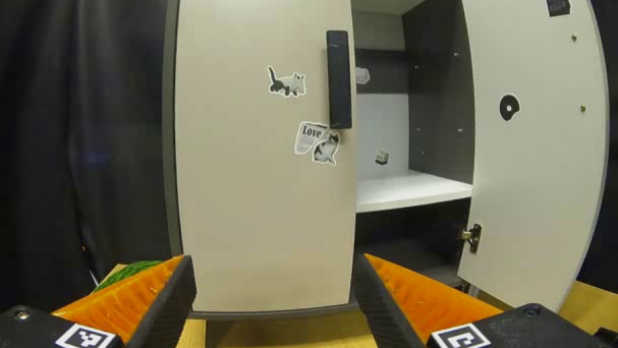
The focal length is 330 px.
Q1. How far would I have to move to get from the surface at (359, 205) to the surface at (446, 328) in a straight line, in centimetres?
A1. 40.5 cm

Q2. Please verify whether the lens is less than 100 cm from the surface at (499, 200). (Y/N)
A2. Y

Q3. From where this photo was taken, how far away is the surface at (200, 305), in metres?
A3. 0.469 m

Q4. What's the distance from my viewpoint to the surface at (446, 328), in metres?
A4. 0.092 m

